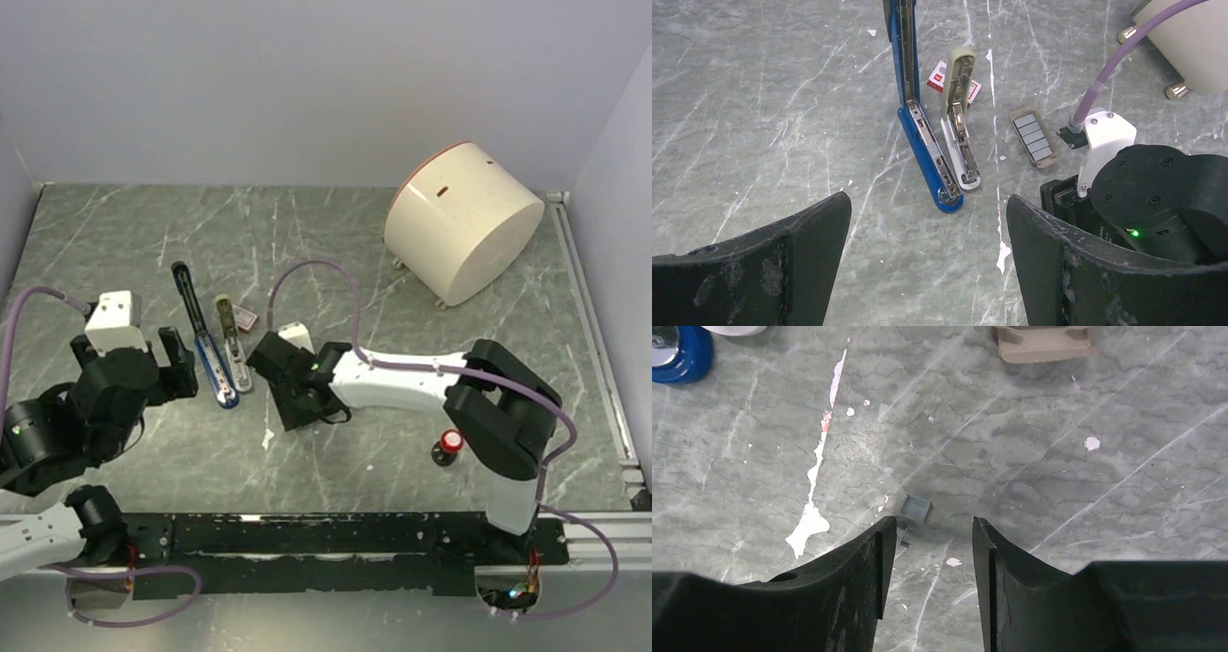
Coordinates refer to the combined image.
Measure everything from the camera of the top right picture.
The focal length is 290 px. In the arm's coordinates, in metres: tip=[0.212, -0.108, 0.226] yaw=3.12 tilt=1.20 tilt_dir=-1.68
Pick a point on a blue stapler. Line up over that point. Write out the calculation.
Blue stapler: pixel (923, 151)
Going straight down, the gripper lands at: (894, 231)
Gap right in the picture ~ 0.030 m
Gap up in the picture ~ 0.099 m
Picture right, in the arm's axes = (cos(yaw), sin(yaw)) = (cos(3.12), sin(3.12)) = (-1.000, 0.022)
Picture up, in the arm's axes = (-sin(yaw), cos(yaw)) = (-0.022, -1.000)
Move = gap right * picture right + gap up * picture up = 0.030 * (-1.000, 0.022) + 0.099 * (-0.022, -1.000) = (-0.032, -0.098) m
New position = tip + move = (0.212, -0.108) + (-0.032, -0.098) = (0.180, -0.206) m
Distance to move = sqrt((-0.032)**2 + (-0.098)**2) = 0.103 m
Lined up before moving (within 0.02 m)? 0.103 >= 0.02, so no
